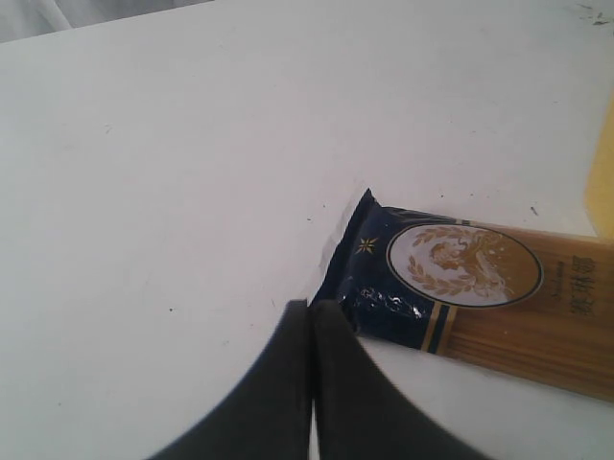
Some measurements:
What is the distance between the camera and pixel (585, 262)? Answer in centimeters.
Approx. 22.6 centimeters

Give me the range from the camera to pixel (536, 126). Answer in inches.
Approx. 13.7 inches

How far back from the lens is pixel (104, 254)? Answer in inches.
Approx. 13.2 inches

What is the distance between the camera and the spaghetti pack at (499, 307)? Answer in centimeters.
Approx. 21.9 centimeters

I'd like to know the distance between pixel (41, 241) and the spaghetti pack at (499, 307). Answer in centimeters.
Approx. 32.0 centimeters

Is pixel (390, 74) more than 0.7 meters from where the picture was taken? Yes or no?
No

